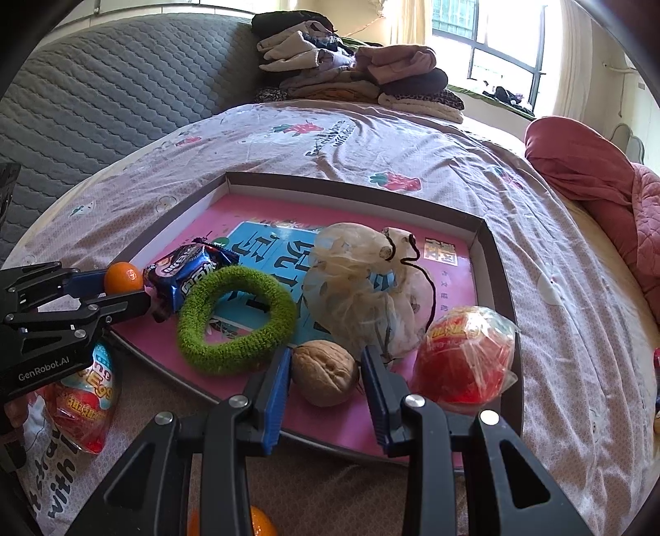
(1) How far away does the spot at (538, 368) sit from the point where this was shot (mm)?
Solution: 134 mm
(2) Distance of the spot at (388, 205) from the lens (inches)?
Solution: 9.6 in
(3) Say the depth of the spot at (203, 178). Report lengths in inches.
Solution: 12.1 in
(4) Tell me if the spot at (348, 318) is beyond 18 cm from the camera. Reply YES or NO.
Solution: NO
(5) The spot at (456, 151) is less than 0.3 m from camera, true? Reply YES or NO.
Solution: NO
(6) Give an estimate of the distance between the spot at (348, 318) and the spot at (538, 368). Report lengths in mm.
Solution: 153 mm
